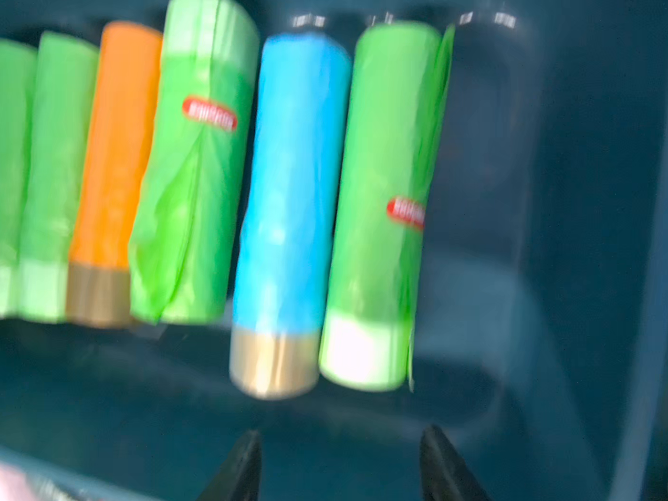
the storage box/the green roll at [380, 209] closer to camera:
storage box
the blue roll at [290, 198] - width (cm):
4.0
